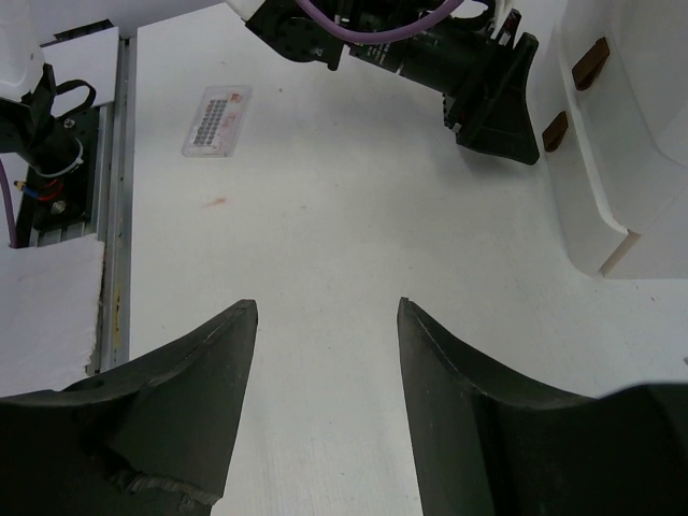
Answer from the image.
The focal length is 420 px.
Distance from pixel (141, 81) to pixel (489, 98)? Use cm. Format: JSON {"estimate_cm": 51.7}
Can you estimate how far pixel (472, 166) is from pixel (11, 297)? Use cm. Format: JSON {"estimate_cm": 53.5}
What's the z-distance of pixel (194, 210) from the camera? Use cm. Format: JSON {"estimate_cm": 48.9}
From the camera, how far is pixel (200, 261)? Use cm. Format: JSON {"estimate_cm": 45.5}
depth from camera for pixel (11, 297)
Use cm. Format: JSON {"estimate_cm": 46.8}
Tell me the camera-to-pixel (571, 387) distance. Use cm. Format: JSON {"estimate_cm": 34.3}
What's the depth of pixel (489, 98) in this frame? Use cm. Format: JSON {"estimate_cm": 35.3}
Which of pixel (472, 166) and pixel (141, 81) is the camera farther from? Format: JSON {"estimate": "pixel (141, 81)"}
